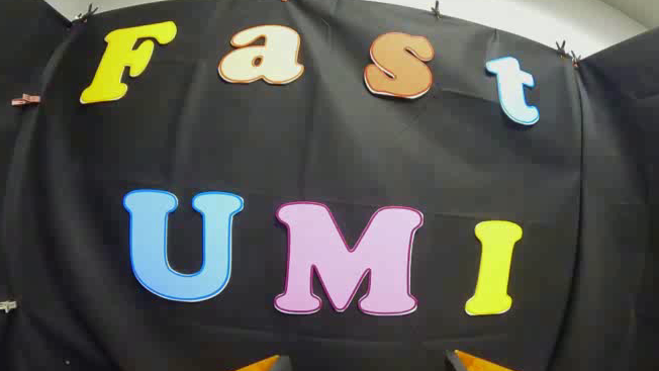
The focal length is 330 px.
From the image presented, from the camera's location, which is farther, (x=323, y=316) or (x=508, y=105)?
(x=508, y=105)

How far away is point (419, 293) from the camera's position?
0.76 metres

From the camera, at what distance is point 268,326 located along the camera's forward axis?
0.72 metres

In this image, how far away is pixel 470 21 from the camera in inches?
37.30

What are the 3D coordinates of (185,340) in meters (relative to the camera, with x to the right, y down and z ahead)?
(-0.382, 0.433, 0.699)

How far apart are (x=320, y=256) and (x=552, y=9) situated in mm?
1531

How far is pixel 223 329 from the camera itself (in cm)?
71.3

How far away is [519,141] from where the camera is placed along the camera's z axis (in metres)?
0.86

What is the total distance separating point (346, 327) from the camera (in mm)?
730

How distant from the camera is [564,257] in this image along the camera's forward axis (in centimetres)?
80.3

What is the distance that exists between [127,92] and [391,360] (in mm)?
1115

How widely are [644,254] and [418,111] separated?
83.0 centimetres

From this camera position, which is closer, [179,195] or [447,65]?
[179,195]

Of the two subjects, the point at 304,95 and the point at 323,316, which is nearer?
the point at 323,316

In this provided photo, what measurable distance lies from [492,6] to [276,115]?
3.221ft

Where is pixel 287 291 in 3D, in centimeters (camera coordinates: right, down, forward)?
(-10.4, 28.3, 74.1)

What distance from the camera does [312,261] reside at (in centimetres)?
75.9

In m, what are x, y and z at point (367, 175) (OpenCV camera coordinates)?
(0.092, -0.029, 0.811)

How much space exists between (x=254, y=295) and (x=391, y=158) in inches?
20.28

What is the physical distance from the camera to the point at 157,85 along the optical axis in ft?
2.68

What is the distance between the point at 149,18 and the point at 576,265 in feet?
5.49
